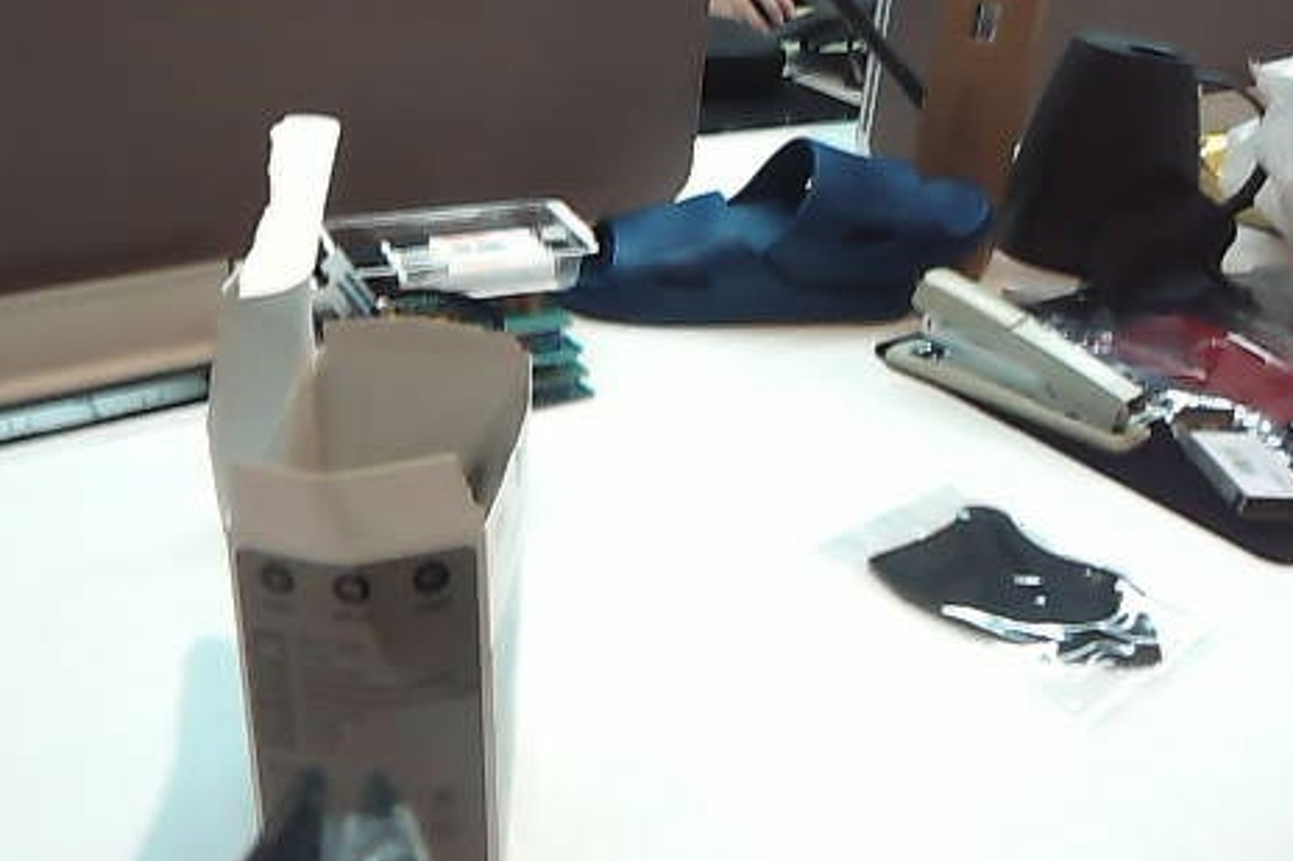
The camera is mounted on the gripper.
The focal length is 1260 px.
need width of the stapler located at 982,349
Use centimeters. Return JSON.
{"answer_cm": 5.6}
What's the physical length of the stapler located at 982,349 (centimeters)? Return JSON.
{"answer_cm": 14.2}
